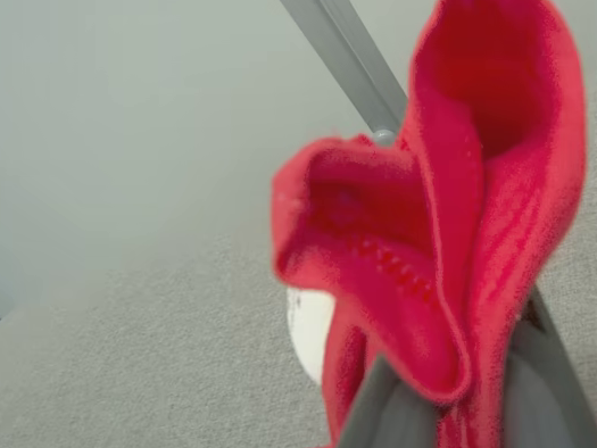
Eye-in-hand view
Seen from the camera, the surface at (187,390) lies further off than the surface at (490,332) by about 28 centimeters.
Looking at the surface at (586,283) and the surface at (333,63), the camera sits closer to the surface at (586,283).
The depth of the surface at (263,444) is 28 centimeters.
The surface at (1,208) appears at a camera distance of 111 centimeters.
